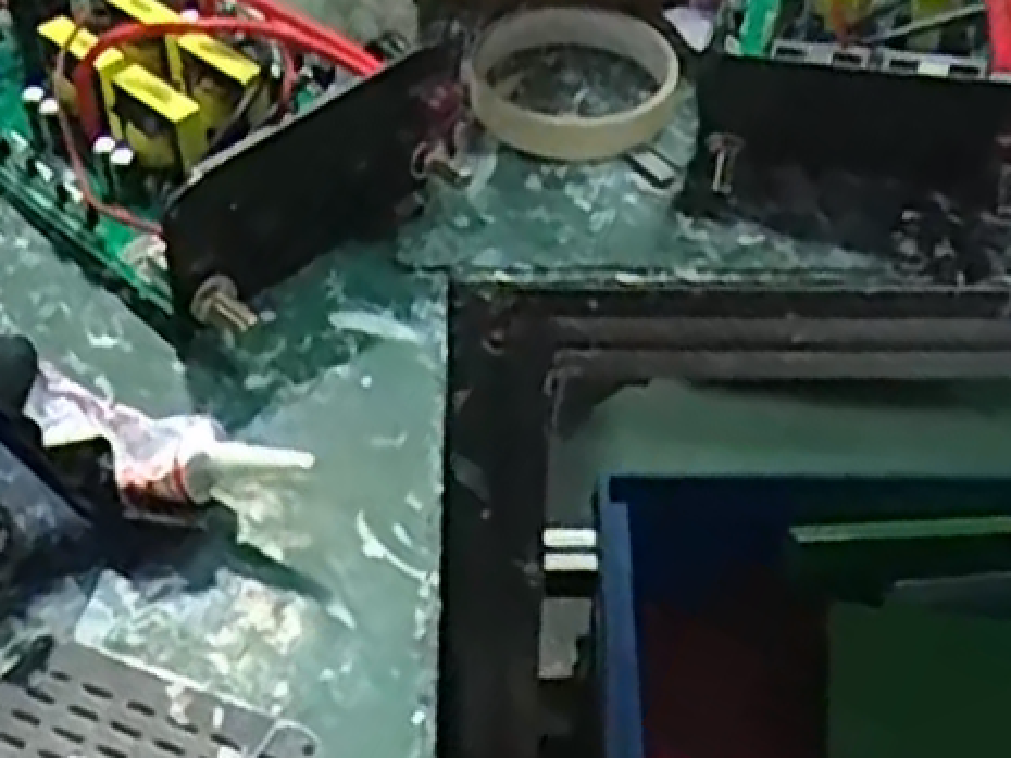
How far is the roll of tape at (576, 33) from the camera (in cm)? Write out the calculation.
Opposite edges: (464, 79), (679, 79)
Real span ≈ 8.9 cm
Span in the image = 679 - 464 = 215 px
Focal length ≈ 1420 px
Depth = focal length × real span / span in the image = 1420 × 8.9 / 215 = 58.8 cm
